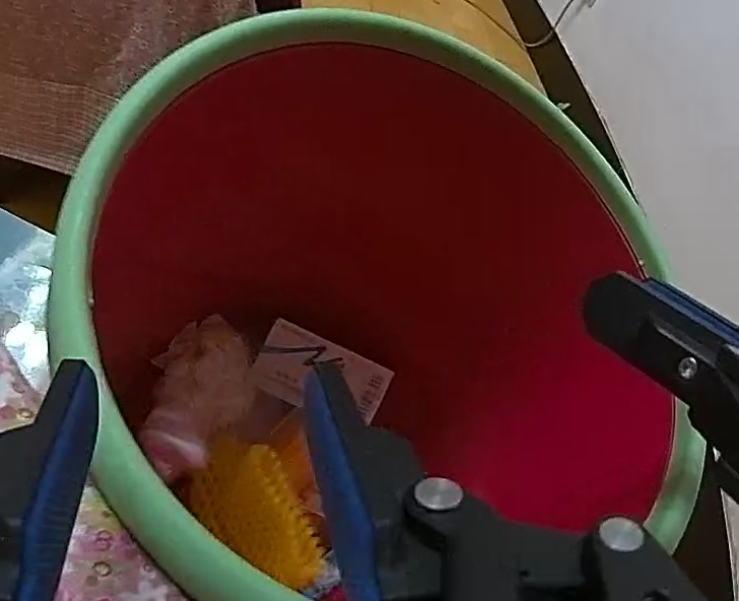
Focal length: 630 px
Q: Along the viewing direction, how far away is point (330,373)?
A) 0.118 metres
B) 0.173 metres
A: A) 0.118 metres
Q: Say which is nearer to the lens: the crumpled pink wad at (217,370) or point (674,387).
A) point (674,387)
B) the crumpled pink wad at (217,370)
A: A) point (674,387)
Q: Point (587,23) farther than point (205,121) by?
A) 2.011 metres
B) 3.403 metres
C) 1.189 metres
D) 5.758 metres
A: C) 1.189 metres
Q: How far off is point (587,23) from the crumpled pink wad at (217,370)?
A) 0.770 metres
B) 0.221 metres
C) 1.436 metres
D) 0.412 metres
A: C) 1.436 metres
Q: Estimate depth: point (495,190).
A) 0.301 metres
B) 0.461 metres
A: A) 0.301 metres
